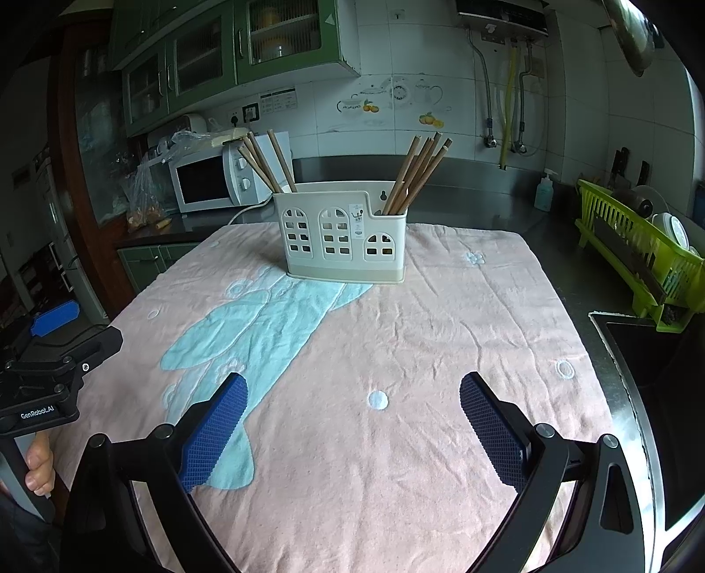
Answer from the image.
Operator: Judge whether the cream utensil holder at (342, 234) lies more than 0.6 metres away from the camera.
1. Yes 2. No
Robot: 2.
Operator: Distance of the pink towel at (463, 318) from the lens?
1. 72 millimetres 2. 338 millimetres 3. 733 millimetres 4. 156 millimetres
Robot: 2.
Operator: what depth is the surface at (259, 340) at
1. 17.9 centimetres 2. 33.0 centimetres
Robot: 2.
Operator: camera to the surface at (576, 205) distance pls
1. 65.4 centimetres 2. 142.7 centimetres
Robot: 1.
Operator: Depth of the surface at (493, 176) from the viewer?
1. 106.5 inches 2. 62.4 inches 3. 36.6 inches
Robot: 3.
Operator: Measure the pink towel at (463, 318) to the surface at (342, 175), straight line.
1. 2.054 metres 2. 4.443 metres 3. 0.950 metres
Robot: 3.
